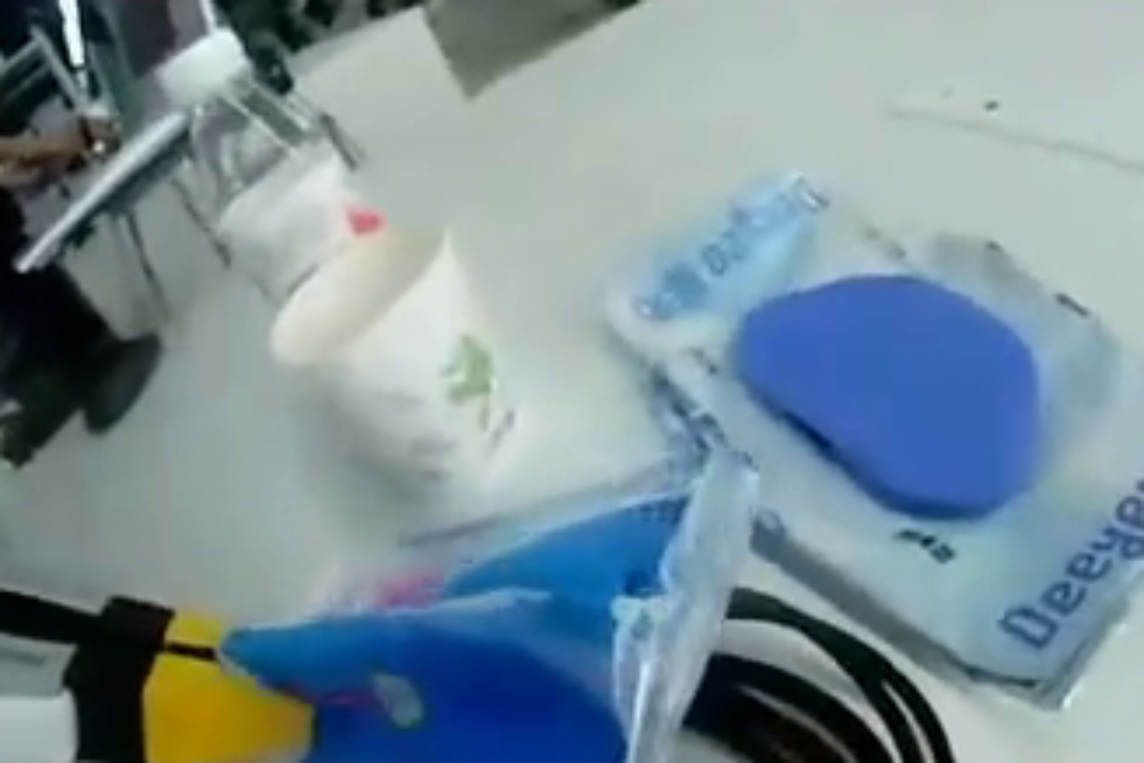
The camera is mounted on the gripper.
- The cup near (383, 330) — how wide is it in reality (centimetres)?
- About 5.7 centimeters, judging by the image.
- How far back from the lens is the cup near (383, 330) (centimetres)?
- Approximately 19.7 centimeters.
